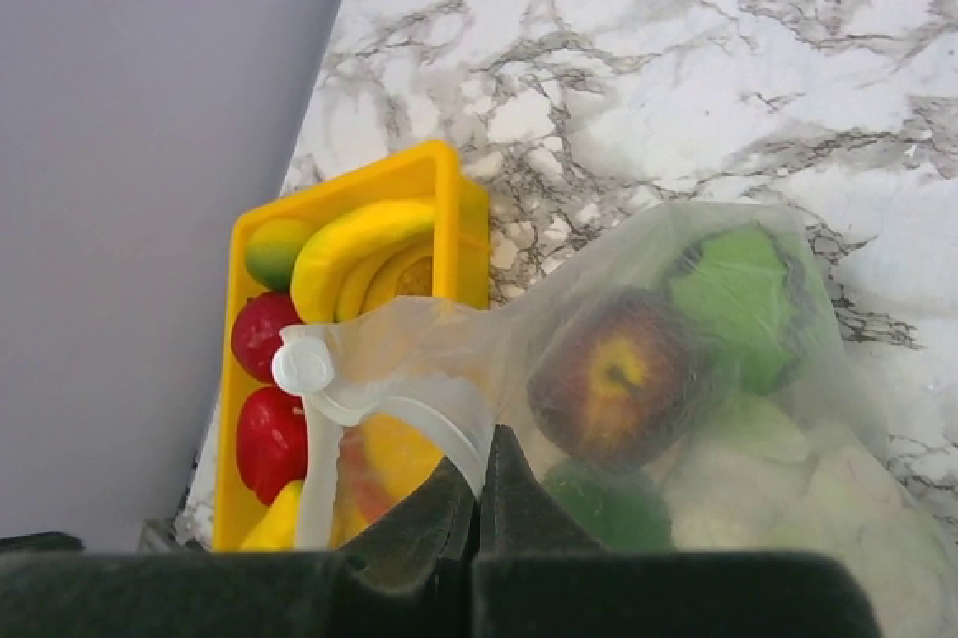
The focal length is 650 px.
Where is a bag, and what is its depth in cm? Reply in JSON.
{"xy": [673, 388], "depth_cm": 27.9}
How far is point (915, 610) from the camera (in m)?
0.26
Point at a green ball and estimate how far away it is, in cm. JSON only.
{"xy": [744, 286], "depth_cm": 30.8}
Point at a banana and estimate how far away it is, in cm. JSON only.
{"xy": [381, 226], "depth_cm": 43.6}
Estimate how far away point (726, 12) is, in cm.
37.8
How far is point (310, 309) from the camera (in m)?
0.49
